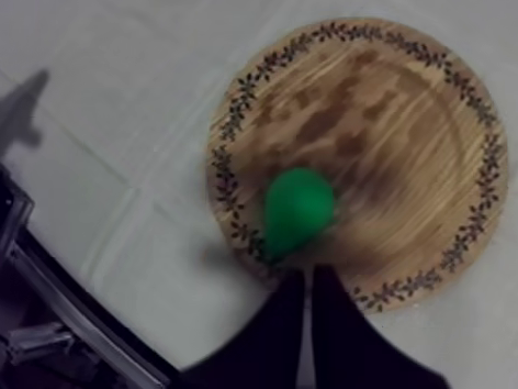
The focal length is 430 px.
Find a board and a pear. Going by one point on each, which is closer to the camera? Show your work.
Board: pixel (404, 119), depth ≈ 42.8 cm
Pear: pixel (296, 209), depth ≈ 36.6 cm
Compare the depths: 36.6 < 42.8
Closer to the camera: pear
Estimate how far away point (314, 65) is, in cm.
43.9
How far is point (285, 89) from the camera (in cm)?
43.7
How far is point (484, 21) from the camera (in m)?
0.45
